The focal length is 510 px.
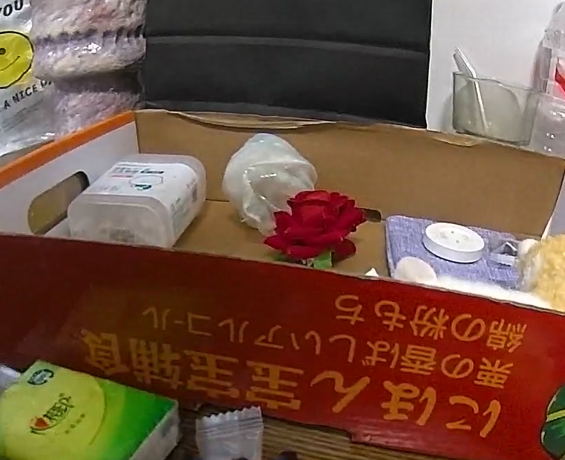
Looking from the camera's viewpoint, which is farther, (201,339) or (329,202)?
(329,202)

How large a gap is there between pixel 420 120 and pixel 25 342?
341 millimetres

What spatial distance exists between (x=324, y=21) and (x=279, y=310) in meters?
0.326

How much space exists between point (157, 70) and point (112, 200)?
0.741 feet

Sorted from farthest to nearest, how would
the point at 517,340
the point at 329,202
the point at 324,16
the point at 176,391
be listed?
the point at 324,16 → the point at 329,202 → the point at 176,391 → the point at 517,340

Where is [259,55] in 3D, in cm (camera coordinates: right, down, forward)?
(-1.8, -15.6, 43.9)

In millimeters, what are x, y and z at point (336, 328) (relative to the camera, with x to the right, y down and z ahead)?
(17, 30, 157)

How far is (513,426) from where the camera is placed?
0.516 feet

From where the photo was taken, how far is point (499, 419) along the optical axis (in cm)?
15.7

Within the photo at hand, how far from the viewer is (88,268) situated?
0.168 metres

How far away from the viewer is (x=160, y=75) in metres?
0.471

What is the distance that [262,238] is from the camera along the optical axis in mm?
326

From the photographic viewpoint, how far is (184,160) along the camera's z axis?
34.6cm

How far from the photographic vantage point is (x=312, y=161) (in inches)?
14.65

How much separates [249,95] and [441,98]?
20.1 centimetres

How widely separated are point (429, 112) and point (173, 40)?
26.4 cm

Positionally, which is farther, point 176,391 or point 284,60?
point 284,60

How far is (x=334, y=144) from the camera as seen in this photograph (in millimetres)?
365

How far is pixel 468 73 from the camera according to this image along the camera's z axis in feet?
1.611

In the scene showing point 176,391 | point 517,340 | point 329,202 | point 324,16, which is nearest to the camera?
point 517,340

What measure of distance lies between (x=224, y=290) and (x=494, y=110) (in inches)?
16.31

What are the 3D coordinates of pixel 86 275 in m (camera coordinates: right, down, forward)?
(-0.068, 0.014, 0.169)

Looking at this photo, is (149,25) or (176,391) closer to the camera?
(176,391)
